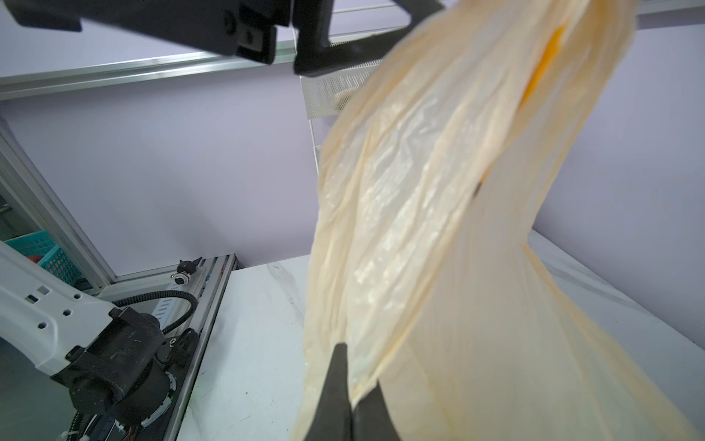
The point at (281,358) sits 392 mm from the camera.
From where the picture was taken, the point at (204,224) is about 579 mm away.
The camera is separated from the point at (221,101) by 467 mm.
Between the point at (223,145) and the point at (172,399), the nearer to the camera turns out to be the point at (172,399).
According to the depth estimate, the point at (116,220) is 542 mm from the camera.
